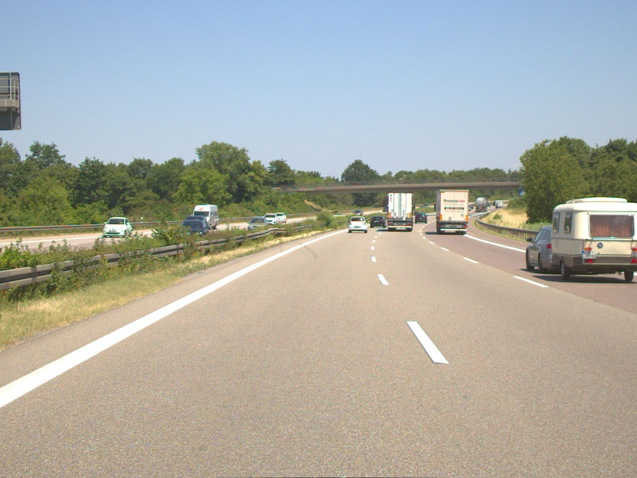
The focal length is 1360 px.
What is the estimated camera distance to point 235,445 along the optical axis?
919 centimetres

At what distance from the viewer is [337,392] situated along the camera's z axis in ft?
39.4

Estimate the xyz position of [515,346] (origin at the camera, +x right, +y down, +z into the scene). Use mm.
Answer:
(2416, 1311, 16709)

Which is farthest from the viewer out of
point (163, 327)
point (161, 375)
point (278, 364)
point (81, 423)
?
point (163, 327)

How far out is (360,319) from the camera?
68.4 feet

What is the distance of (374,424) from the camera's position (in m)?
10.1

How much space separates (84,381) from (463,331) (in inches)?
293

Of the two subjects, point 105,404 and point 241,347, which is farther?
point 241,347

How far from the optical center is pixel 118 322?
19.7m

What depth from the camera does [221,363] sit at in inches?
570

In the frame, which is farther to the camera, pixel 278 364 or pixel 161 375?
pixel 278 364

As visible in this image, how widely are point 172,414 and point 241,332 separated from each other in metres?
7.73

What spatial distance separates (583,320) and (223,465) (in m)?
13.3

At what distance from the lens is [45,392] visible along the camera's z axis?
11.9 meters

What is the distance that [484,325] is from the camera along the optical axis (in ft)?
65.5

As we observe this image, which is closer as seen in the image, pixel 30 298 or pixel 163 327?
pixel 163 327

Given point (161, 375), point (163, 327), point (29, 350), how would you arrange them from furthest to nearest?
point (163, 327) > point (29, 350) > point (161, 375)

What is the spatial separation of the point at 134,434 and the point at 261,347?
6698 millimetres

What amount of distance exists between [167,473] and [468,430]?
8.76ft

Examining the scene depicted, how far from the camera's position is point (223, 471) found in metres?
8.26

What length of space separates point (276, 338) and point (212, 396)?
230 inches

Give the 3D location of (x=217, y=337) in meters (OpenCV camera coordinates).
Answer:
(-1.28, 1.25, 17.37)

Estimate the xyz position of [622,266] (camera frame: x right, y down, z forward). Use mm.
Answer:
(7471, 668, 33462)
